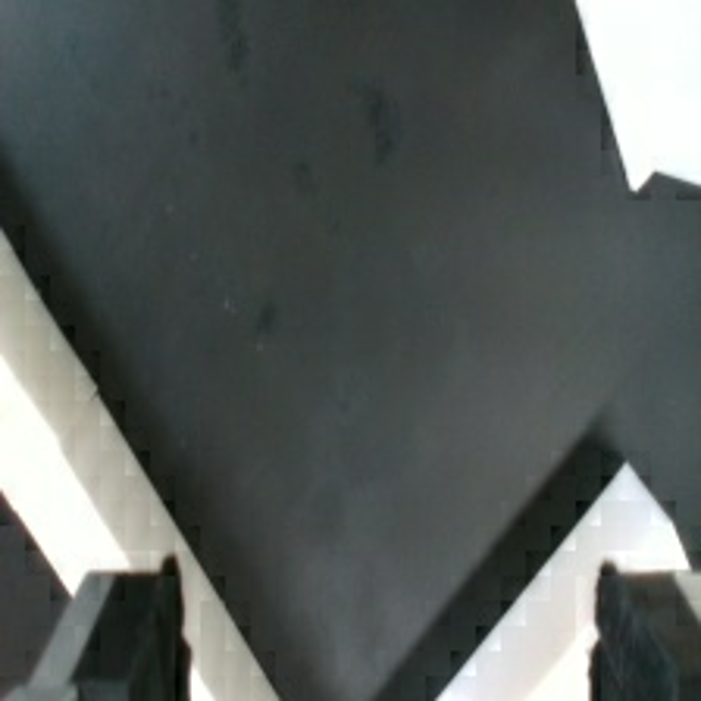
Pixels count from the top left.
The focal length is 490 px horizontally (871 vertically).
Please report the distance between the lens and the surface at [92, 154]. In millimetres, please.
Seen from the camera, the surface at [92, 154] lies at a depth of 177mm.
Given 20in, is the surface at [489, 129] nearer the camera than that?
yep
